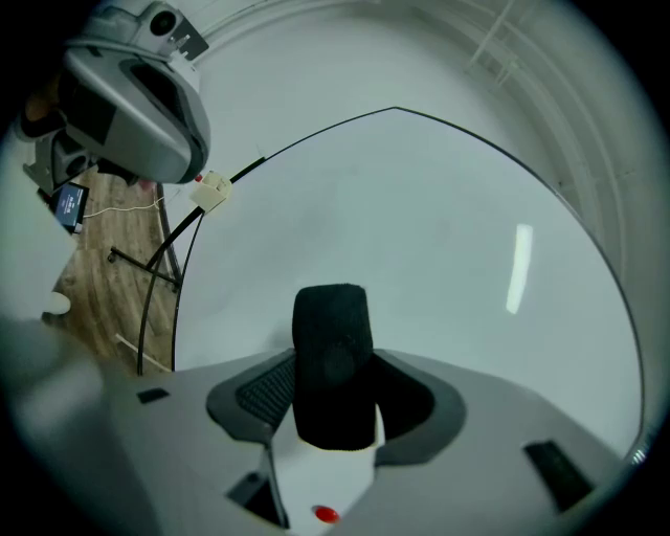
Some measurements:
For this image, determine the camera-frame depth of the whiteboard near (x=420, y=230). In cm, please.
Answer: 18.4 centimeters.
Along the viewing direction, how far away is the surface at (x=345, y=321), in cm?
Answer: 10.1 centimeters.
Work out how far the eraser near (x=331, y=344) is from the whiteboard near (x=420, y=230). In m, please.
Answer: 0.170 meters.
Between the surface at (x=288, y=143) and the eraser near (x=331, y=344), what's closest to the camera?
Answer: The eraser near (x=331, y=344).
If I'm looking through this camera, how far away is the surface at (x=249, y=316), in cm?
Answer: 20.6 centimeters.
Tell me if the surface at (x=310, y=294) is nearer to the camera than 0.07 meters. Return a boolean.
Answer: False
